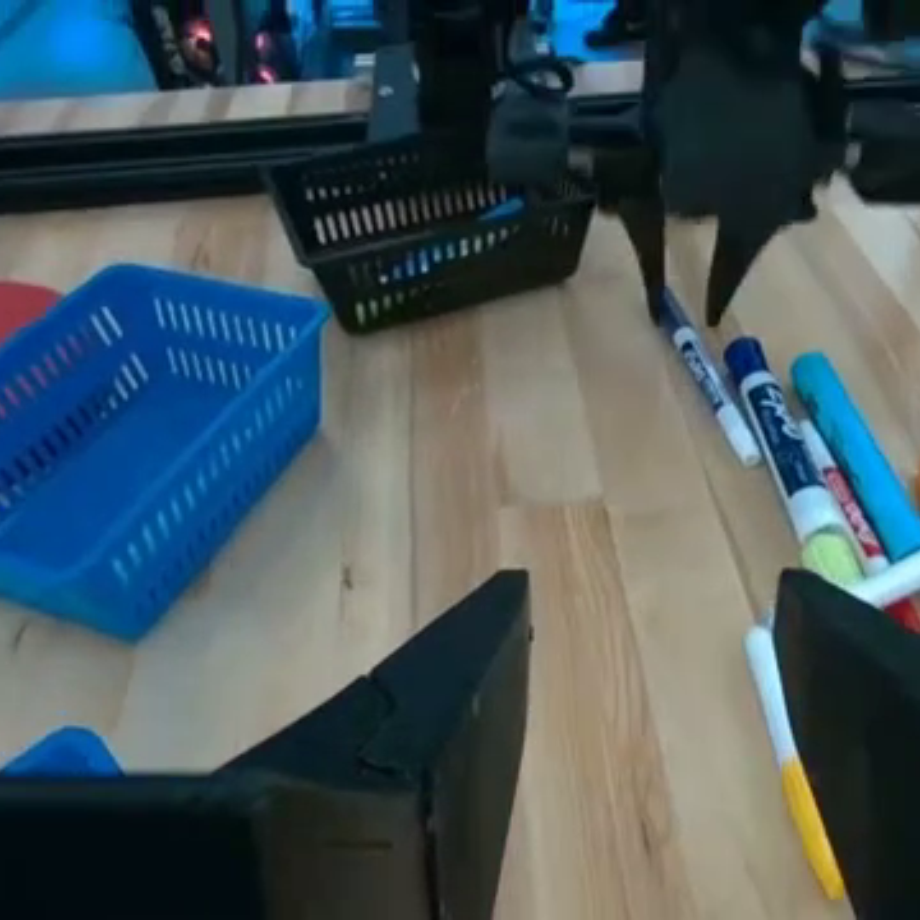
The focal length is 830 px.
> If you stood where the camera is, facing the same way, which way, right or left, would you turn your head to look straight at the blue tray seen at (x=70, y=476)?
Left
> Looking at this photo's reflection in a mirror, which side of the picture is the blue tray seen at (x=70, y=476) on, left or right?
Right
